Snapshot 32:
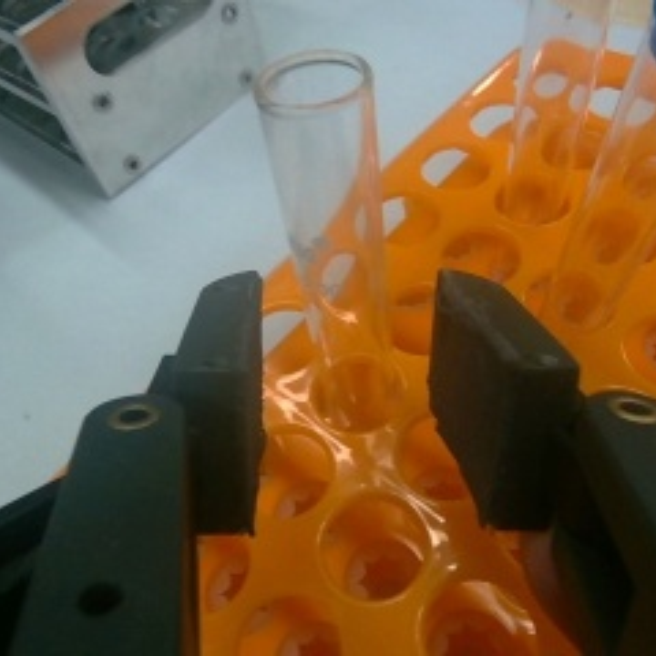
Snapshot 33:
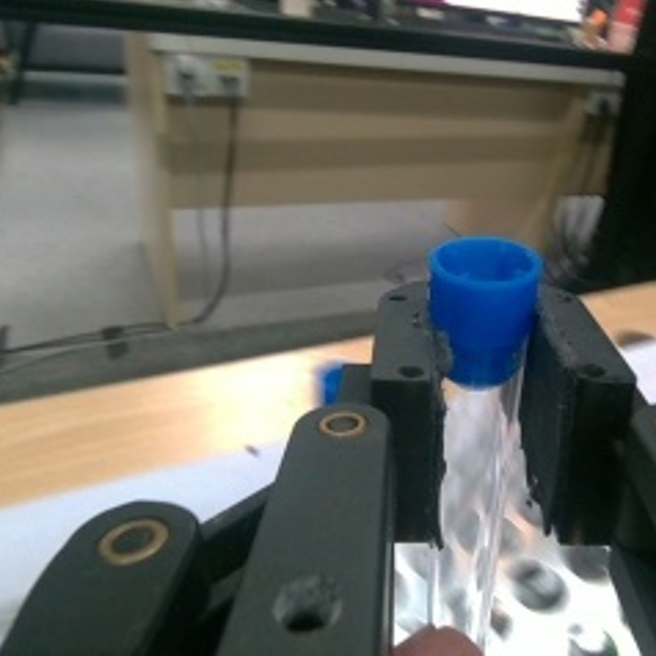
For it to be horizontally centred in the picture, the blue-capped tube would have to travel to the left.
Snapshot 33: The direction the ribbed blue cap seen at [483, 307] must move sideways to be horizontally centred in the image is left.
